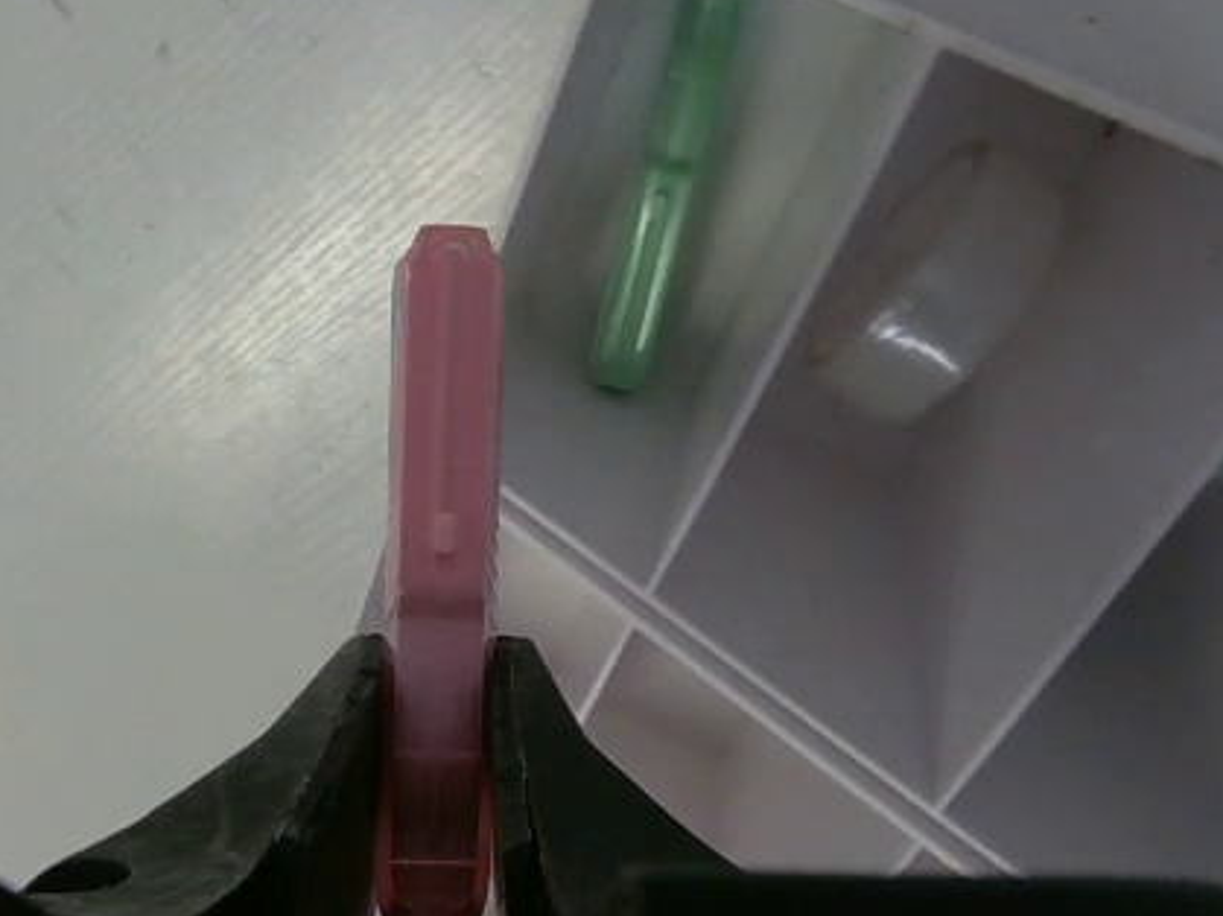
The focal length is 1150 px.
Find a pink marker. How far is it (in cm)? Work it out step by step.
Location: (448, 284)
Edge pixels: (387, 590), (492, 593)
Size in pixels = √((492 - 387)² + (593 - 590)²) = 105 px
True size ≈ 1.1 cm
Depth = focal length · true size / size in pixels = 1150 · 1.1 / 105 = 12.0 cm
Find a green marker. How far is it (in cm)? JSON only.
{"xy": [707, 27], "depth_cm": 21.4}
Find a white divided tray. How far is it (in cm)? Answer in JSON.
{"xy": [824, 619], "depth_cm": 19.5}
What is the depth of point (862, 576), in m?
0.207
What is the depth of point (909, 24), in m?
0.145
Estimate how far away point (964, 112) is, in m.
0.217
